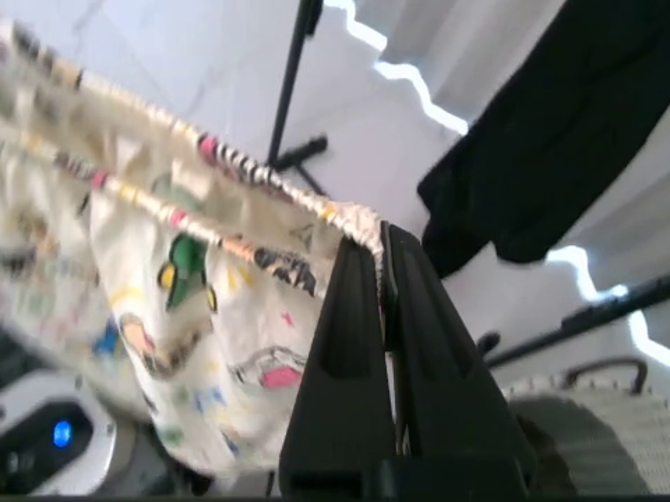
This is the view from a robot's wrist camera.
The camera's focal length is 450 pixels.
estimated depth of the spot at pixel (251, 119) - 1.29 meters.
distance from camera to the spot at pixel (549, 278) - 1.28 meters.
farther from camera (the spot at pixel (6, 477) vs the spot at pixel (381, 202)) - The spot at pixel (381, 202).
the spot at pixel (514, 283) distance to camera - 1.26 meters.
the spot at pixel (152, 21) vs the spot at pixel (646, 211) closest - The spot at pixel (646, 211).
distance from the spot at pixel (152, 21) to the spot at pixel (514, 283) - 1.32 meters.
